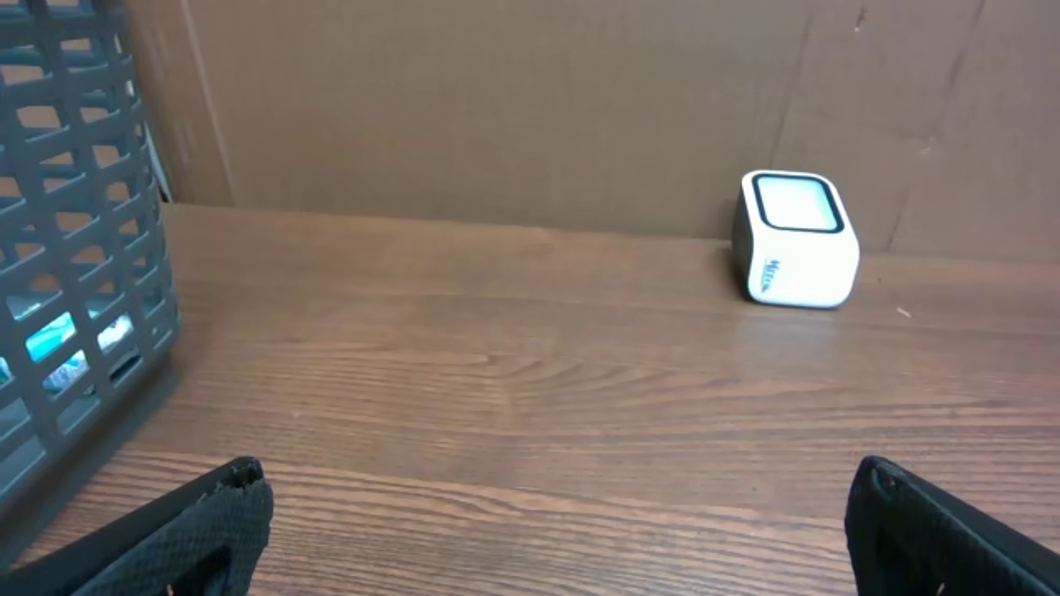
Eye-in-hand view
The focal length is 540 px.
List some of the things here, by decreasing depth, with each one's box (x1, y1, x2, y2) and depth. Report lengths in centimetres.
- white cube device: [732, 171, 860, 308], 45.7 cm
- gray plastic basket: [0, 0, 179, 518], 29.4 cm

